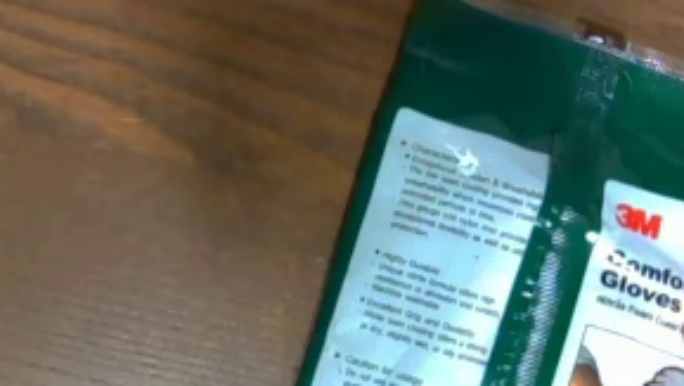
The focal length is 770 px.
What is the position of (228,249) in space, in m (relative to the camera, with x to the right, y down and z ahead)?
(-0.037, 0.018, 0.245)

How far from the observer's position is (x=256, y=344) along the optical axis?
243 mm

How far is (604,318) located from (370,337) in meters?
0.072

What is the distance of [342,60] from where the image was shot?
25.4cm

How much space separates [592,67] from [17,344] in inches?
8.13

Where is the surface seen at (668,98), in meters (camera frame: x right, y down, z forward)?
(0.108, -0.031, 0.262)

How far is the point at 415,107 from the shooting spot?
24.9 centimetres

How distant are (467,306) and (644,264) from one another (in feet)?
0.191

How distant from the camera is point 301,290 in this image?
9.69 inches

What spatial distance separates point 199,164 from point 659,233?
14.8 cm

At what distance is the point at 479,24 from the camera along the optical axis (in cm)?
25.8

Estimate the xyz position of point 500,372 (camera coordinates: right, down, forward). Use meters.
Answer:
(0.048, 0.055, 0.235)

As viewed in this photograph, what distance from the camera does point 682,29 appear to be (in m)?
0.268

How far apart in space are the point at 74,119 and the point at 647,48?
0.627 feet

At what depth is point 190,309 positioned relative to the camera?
0.793 feet

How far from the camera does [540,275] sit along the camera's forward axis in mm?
241

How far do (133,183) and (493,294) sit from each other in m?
0.118

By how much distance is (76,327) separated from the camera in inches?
9.34
